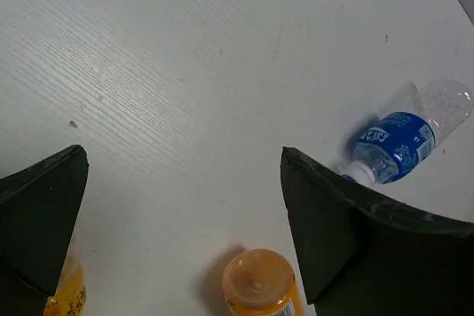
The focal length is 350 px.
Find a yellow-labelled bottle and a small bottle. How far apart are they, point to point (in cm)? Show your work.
Yellow-labelled bottle: pixel (64, 307), depth ≈ 21.8 cm
Small bottle: pixel (393, 146), depth ≈ 37.1 cm
Gap across the image ≈ 30.8 cm
Depth gap = 37.1 - 21.8 = 15.3 cm
Straight-line distance = √(gap across the image² + depth gap²) = √(30.8² + 15.3²) = 34.4 cm
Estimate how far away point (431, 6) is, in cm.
50.4
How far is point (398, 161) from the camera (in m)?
0.368
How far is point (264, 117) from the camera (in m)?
0.359
